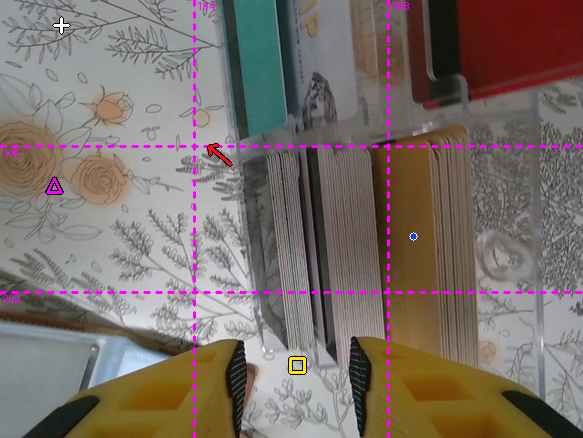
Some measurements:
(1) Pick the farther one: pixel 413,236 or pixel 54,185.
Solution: Pixel 54,185 is deeper.
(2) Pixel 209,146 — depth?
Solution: Approximately 196 millimeters.
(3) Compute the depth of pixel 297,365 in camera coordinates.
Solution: I'd estimate 214 millimeters.
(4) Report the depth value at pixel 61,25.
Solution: Pixel 61,25 sits about 184 millimeters away.
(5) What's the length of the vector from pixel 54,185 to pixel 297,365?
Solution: Best guess: 171 millimeters.
